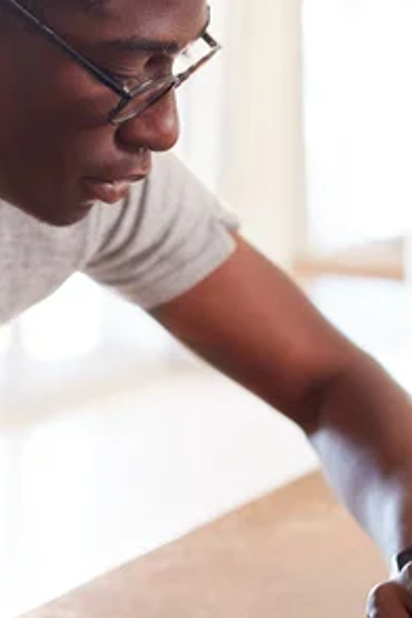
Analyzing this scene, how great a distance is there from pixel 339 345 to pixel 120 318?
4.77 m

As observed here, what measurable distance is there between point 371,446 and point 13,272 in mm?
336

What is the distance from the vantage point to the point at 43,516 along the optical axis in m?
4.43

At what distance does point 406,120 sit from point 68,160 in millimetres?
9184

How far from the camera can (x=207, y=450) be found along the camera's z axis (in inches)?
209

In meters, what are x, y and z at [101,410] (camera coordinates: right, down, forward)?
(-0.37, 0.37, 5.79)

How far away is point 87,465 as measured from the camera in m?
5.02

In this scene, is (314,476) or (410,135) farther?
(410,135)

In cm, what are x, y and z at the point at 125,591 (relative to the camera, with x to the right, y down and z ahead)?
(-7, 23, 131)

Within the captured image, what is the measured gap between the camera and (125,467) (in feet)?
16.5

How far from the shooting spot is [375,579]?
1376mm

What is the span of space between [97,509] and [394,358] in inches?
120

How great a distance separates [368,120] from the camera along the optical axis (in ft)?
31.7

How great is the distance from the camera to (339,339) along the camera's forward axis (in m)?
1.46

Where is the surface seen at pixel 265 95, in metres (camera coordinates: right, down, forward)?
(0.23, -0.81, 6.12)

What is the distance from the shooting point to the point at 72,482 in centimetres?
482

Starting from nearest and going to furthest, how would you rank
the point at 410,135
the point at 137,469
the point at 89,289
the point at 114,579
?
1. the point at 114,579
2. the point at 137,469
3. the point at 89,289
4. the point at 410,135

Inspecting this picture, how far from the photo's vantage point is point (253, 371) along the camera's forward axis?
1.46 m

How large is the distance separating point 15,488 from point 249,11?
87.3 inches

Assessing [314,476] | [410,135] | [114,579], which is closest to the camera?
[114,579]

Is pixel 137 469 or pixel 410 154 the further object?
pixel 410 154

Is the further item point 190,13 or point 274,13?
point 274,13

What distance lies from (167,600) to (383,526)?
7.2 inches
